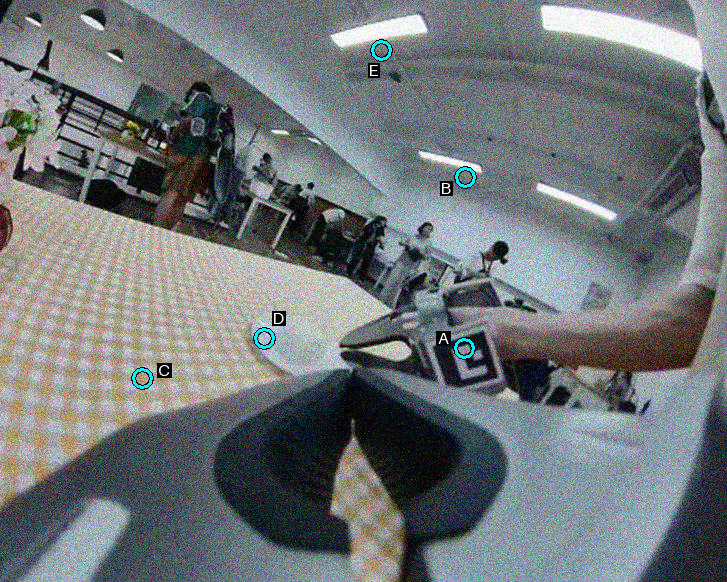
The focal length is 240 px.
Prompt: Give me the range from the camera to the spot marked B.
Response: 4.33 meters

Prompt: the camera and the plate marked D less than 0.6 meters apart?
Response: yes

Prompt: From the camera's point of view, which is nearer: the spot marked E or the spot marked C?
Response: the spot marked C

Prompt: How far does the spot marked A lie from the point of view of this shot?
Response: 0.19 meters

